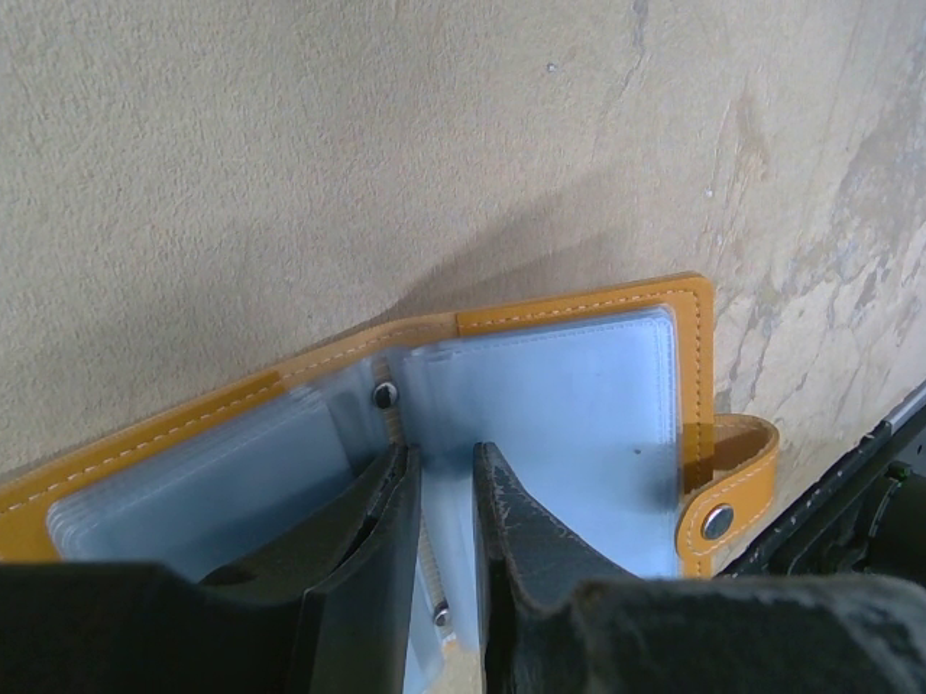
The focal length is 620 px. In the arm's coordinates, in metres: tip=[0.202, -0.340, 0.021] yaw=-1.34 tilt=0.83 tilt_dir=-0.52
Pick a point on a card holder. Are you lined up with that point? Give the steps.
Card holder: at (578, 391)
Where the gripper would land if lowered vertically: (444, 457)
Offset right in the picture ≈ 0.025 m
Offset up in the picture ≈ 0.017 m
Picture right, in the arm's axes = (cos(yaw), sin(yaw)) = (cos(-1.34), sin(-1.34)) = (0.229, -0.973)
Picture up, in the arm's axes = (-sin(yaw), cos(yaw)) = (0.973, 0.229)
Move = offset right · picture right + offset up · picture up = 0.025 · (0.229, -0.973) + 0.017 · (0.973, 0.229) = (0.022, -0.020) m
Target = tip + move = (0.202, -0.340) + (0.022, -0.020) = (0.224, -0.360) m
Distance to move = √(0.022² + (-0.020)²) = 0.030 m
Lined up (within 0.02 m)? 0.030 ≥ 0.02, so no
